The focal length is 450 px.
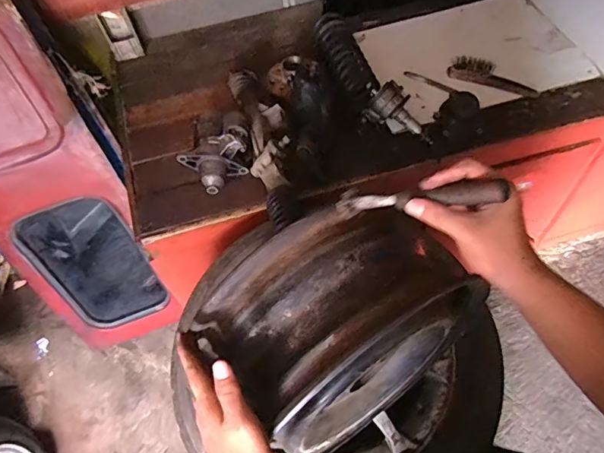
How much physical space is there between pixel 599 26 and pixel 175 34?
1.091 metres

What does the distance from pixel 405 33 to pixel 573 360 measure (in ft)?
3.234

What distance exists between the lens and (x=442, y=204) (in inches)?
15.89

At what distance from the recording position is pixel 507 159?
3.304 ft

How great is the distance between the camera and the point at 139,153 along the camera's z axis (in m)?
1.034

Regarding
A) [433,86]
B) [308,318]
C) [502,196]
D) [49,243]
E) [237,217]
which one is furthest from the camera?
[49,243]

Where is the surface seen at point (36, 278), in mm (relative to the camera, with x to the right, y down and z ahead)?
(-700, 139, 1229)

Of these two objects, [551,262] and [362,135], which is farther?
[551,262]

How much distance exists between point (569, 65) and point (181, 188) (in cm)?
91.3

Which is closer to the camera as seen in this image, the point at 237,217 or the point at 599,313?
the point at 599,313

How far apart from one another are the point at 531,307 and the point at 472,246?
0.074 m

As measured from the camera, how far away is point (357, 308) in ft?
1.545

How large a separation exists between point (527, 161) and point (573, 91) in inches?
7.14

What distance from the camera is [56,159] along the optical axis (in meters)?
1.068

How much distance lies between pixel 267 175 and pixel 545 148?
64.3cm

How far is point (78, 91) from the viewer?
1.055 m

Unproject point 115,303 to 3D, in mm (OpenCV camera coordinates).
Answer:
(-566, 237, 1403)

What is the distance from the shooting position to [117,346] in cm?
150.8

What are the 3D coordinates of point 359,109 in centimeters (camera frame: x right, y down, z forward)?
(13.0, -25.6, 100.4)

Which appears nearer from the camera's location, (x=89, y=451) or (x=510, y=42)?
(x=510, y=42)

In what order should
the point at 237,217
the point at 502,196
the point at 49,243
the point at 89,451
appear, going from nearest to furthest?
the point at 502,196 < the point at 237,217 < the point at 49,243 < the point at 89,451

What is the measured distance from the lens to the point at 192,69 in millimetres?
1151

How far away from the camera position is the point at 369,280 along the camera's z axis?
47.9cm
